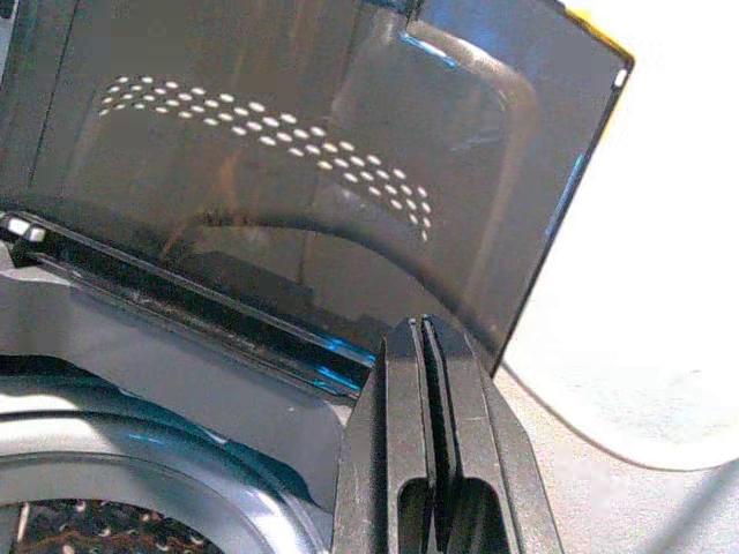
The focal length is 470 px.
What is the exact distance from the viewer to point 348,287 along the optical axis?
0.329 metres

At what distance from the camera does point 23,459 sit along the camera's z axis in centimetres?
40.1

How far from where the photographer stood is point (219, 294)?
1.120 feet

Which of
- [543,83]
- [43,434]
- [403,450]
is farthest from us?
[43,434]

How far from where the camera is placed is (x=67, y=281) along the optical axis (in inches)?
12.95

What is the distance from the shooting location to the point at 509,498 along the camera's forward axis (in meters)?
0.066

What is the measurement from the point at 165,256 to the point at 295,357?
12.6 centimetres

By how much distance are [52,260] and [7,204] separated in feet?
0.217

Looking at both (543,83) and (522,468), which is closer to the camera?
(522,468)

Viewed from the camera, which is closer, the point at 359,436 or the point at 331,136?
the point at 359,436

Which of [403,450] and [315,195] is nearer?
[403,450]

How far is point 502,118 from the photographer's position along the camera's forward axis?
288 millimetres

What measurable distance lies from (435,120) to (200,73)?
16.5 centimetres

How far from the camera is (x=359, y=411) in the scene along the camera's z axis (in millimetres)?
79

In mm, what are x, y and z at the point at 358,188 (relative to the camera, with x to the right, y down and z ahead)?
(-7, -56, 315)

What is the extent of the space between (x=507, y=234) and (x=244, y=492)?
12.06 inches

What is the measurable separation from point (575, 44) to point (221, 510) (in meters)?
0.444

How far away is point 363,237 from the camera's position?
1.050ft

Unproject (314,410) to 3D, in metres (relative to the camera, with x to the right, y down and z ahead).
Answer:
(-0.038, 0.096, 0.321)

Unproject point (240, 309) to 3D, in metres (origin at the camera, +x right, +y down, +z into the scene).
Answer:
(-0.093, 0.028, 0.337)

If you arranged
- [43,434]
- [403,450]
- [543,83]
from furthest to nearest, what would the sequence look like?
[43,434], [543,83], [403,450]

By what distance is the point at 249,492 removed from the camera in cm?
39.9

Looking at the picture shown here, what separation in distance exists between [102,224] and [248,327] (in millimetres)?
140
